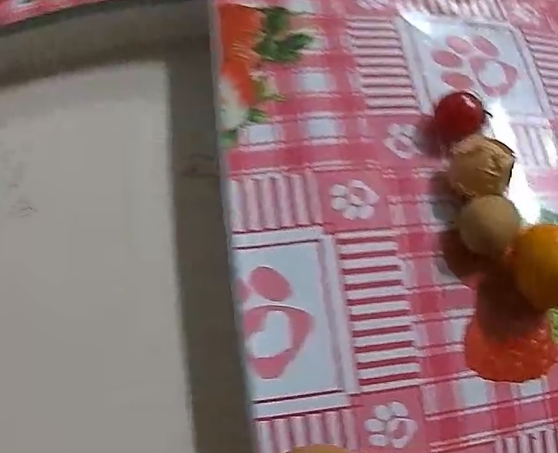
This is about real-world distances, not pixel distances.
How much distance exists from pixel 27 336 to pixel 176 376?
0.066 meters

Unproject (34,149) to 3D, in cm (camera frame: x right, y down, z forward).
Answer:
(-11.2, -4.1, 21.6)

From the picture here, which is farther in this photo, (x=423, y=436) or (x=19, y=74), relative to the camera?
(x=19, y=74)

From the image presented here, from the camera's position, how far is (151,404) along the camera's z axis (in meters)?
0.180

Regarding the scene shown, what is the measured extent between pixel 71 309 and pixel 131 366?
0.035 m

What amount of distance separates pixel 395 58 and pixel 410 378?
0.516 feet

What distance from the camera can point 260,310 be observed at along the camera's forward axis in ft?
0.649

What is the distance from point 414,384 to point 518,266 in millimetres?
65

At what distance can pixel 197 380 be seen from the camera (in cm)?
18.4

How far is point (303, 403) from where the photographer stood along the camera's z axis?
0.186 metres

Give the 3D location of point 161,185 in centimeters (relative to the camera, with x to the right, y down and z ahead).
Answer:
(-4.9, -1.8, 21.1)

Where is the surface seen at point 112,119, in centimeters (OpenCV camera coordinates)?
(-7.5, -5.2, 22.2)

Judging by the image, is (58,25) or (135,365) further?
(58,25)

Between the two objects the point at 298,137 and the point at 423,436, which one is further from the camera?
the point at 298,137

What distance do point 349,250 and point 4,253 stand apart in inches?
5.83

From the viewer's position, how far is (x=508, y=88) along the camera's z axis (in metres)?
0.244

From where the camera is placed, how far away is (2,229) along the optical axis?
0.665 feet

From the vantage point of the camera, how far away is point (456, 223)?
215 mm

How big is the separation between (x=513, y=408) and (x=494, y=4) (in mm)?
230

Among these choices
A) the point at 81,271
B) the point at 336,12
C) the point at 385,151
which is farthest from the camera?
the point at 336,12

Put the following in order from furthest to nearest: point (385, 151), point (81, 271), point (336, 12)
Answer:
1. point (336, 12)
2. point (385, 151)
3. point (81, 271)

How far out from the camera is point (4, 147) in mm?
217

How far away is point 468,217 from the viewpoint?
0.200 m
